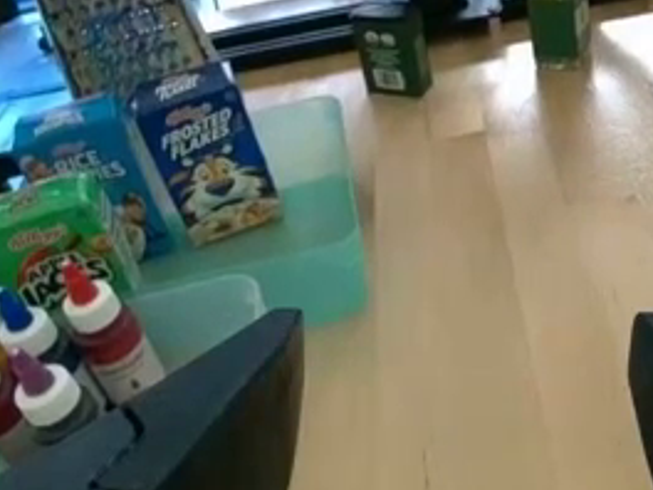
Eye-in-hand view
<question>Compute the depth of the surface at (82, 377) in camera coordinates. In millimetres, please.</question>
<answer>471 mm</answer>
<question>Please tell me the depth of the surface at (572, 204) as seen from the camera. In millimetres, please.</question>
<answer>556 mm</answer>
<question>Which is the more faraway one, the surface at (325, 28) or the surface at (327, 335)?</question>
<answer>The surface at (325, 28)</answer>
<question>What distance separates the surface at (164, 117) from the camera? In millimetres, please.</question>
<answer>554 mm</answer>
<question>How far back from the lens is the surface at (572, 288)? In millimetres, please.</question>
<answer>497 mm</answer>
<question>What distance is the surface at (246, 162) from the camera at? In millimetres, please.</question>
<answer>587 mm</answer>
